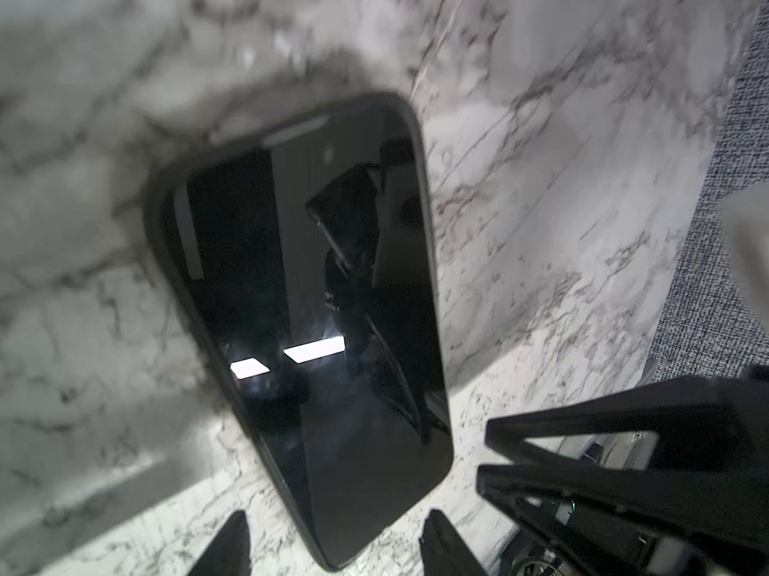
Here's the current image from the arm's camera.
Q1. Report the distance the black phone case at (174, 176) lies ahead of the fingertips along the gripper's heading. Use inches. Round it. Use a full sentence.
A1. The gripper's remaining advance to be level with the black phone case at (174, 176) is 1 inch.

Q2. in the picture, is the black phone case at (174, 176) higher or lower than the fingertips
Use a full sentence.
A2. The black phone case at (174, 176) is higher in the picture.

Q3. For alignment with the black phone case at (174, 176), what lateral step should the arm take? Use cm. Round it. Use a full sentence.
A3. The horizontal offset in the image from the tool tip to the black phone case at (174, 176) is 3 centimetres left.

